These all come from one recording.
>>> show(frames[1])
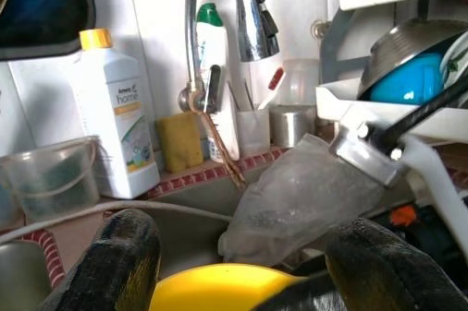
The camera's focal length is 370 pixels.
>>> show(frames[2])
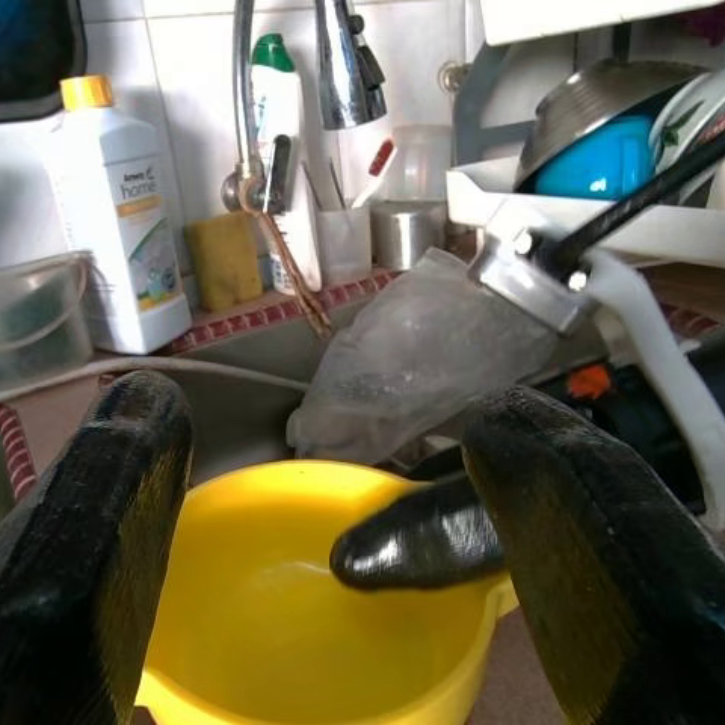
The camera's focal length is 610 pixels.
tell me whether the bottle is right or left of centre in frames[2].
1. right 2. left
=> 2.
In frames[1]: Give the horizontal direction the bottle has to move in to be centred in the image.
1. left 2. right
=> 2.
